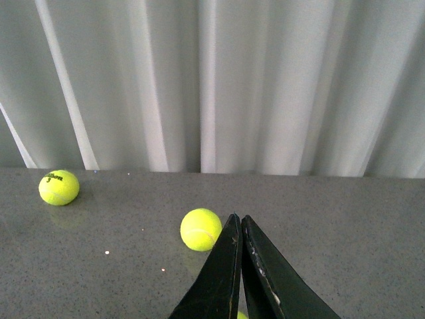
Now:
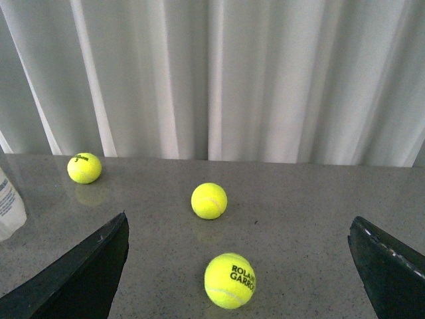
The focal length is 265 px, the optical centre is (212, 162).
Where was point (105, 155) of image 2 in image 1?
[86, 168]
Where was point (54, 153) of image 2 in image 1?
[28, 166]
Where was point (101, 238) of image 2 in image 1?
on the gripper
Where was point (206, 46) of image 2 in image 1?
[196, 46]
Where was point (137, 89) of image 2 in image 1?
[119, 95]
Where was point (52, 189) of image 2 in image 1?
[23, 212]
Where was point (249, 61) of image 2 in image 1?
[246, 63]
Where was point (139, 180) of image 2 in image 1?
[123, 199]
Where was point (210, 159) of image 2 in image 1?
[202, 171]
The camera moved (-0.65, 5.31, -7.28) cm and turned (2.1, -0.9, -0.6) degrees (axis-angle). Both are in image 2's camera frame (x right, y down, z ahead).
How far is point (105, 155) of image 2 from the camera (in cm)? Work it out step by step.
In image 1: (86, 168)
Lens distortion: small
Corrected for the turn = (86, 168) rotated by (-2.1, 0.9, 0.6) degrees = (91, 176)
Shift in y = 176 − 155 = 21 px
Pixels from centre = 176 − 162 = 14 px
Depth = (focal length × move down − pixels from centre × move ahead) / shift = (265 × 5.31 − 14 × (-7.28)) / 21 = (1407.15 − (-101.92)) / 21 = 1509.07 / 21 = 71.9 cm
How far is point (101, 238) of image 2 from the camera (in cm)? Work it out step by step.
In image 1: it moves with the camera, so can't triangulate
Depth by eye ≈ 8.2 cm
